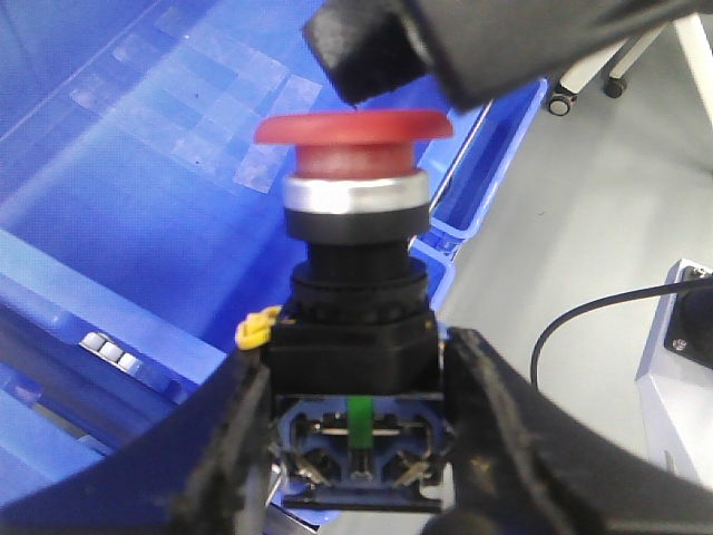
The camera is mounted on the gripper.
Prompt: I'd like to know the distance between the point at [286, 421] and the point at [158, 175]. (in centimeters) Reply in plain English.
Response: A straight line from the point at [286, 421] to the point at [158, 175] would be 36.4 centimeters long.

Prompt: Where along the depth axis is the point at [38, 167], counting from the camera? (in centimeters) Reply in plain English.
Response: The distance from the camera to the point at [38, 167] is 41.6 centimeters.

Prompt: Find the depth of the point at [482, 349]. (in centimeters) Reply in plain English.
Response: The point at [482, 349] sits 10.6 centimeters from the camera.

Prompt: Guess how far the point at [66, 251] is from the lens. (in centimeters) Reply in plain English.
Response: The z-distance from the camera to the point at [66, 251] is 39.2 centimeters.

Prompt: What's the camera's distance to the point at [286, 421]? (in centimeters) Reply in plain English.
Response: The point at [286, 421] has a depth from the camera of 11.1 centimeters.

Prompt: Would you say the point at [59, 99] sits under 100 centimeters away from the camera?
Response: yes

